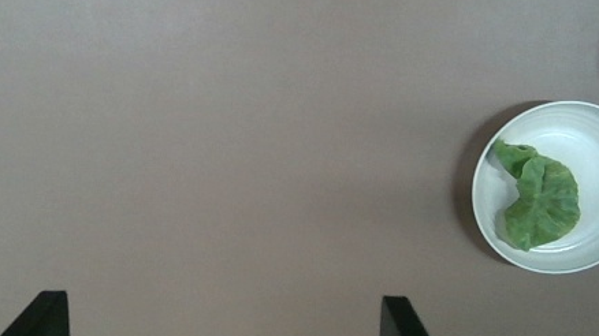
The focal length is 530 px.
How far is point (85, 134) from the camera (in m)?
0.619
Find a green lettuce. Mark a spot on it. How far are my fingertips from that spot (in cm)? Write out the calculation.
Where the fingertips would meet: at (225, 322), depth ~ 16.4 cm
Green lettuce: at (544, 212), depth ~ 58.6 cm
Ahead = object depth - fingertip depth = 58.6 - 16.4 = 42.2 cm
Right of the fingertips ~ 32.9 cm
Down from the fingertips ~ 3.8 cm
Straight-line distance = sqrt(ahead**2 + right**2 + down**2) = sqrt(42.2**2 + 32.9**2 + 3.8**2) = 53.6 cm
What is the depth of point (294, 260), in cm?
63.1
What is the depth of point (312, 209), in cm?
62.1
